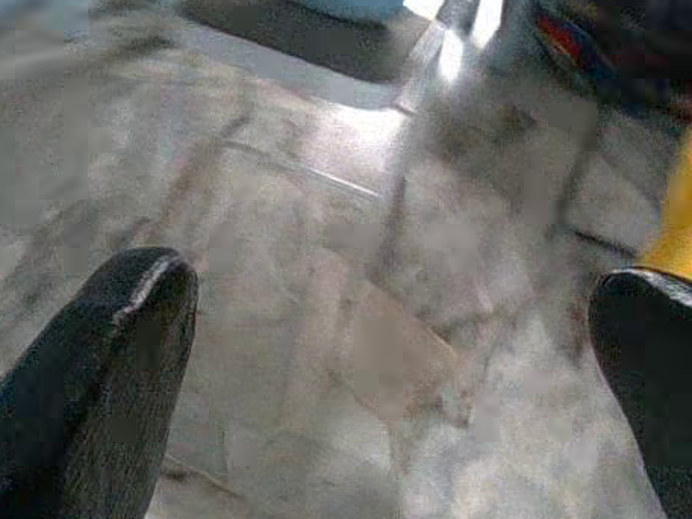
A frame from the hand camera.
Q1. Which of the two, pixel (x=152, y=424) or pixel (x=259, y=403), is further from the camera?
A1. pixel (x=259, y=403)

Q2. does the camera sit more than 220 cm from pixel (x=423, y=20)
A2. No.

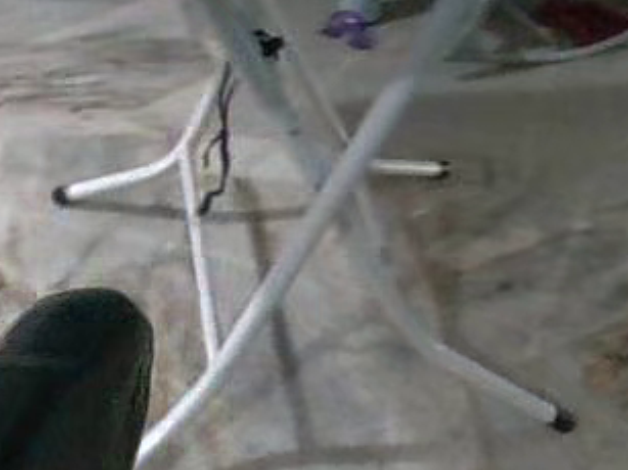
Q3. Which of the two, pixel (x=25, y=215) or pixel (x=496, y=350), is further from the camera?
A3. pixel (x=25, y=215)

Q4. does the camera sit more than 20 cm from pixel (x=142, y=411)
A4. No.

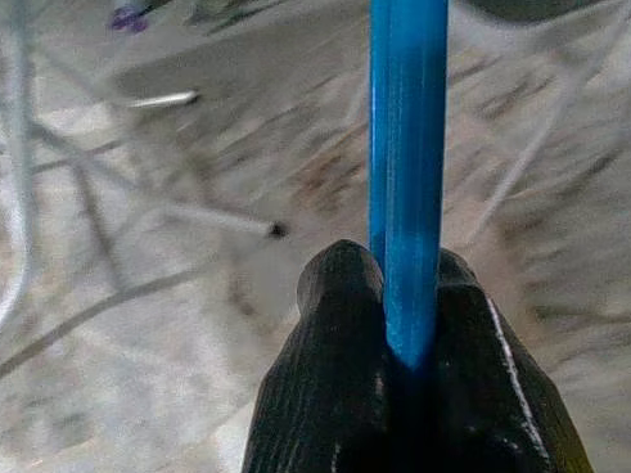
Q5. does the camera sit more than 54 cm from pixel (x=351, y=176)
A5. Yes.

